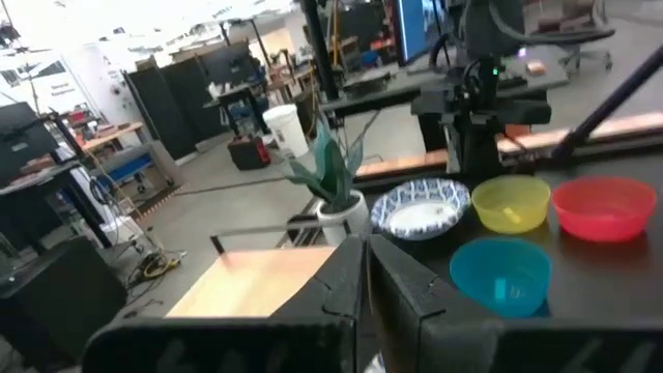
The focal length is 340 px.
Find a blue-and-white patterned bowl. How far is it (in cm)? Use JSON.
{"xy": [420, 208], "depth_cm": 66.6}
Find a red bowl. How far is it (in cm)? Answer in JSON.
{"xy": [604, 205], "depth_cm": 51.7}
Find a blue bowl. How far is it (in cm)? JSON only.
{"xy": [500, 265], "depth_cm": 46.6}
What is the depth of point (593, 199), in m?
0.525
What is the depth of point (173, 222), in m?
3.561
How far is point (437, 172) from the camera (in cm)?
79.9
